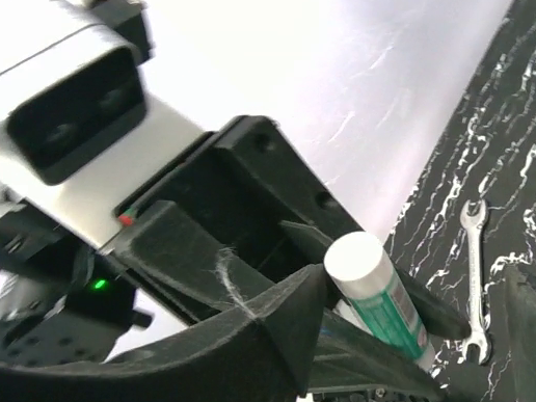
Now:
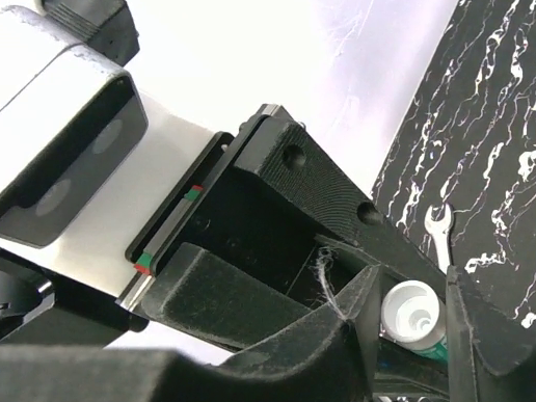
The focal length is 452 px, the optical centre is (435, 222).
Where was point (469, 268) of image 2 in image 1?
[496, 266]
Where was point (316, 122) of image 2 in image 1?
[368, 112]
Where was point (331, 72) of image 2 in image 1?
[384, 65]
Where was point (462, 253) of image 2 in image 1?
[492, 251]
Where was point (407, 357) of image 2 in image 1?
moved
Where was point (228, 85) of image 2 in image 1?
[284, 77]
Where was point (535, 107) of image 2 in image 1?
out of view
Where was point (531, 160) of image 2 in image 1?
out of view
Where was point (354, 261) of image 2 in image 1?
moved
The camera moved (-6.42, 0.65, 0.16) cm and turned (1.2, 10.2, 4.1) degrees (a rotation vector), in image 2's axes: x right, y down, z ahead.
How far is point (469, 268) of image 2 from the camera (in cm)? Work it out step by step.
Same point in image 1: (496, 266)
Lens distortion: small
Without the rotation = (496, 266) rotated by (-1.2, -10.2, -4.1) degrees = (419, 274)
Disparity in x = 419 − 469 = -50 px
Pixels from centre = 419 − 435 = -16 px
Depth = (focal length × move right − pixels from centre × move ahead) / disparity = (452 × (-6.42) − (-16) × 0.16) / (-50) = (-2901.84 − (-2.56)) / (-50) = -2899.28 / (-50) = 58.0 cm
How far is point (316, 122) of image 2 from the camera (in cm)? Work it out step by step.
Same point in image 1: (368, 112)
Lens distortion: small
Without the rotation = (368, 112) rotated by (-1.2, -10.2, -4.1) degrees = (275, 125)
Disparity in x = 275 − 316 = -41 px
Pixels from centre = 275 − 435 = -160 px
Depth = (focal length × move right − pixels from centre × move ahead) / disparity = (452 × (-6.42) − (-160) × 0.16) / (-41) = (-2901.84 − (-25.6)) / (-41) = -2876.24 / (-41) = 70.2 cm
